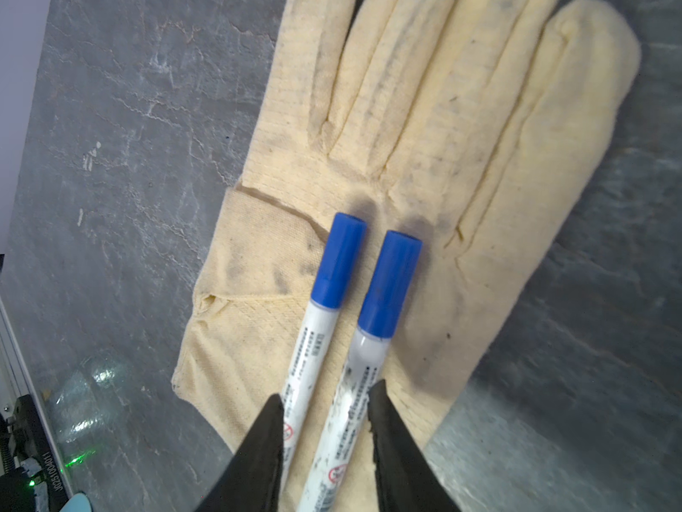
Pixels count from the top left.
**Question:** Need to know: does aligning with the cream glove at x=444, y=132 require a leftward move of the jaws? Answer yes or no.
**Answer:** no

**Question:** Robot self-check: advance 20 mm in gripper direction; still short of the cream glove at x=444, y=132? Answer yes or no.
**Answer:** yes

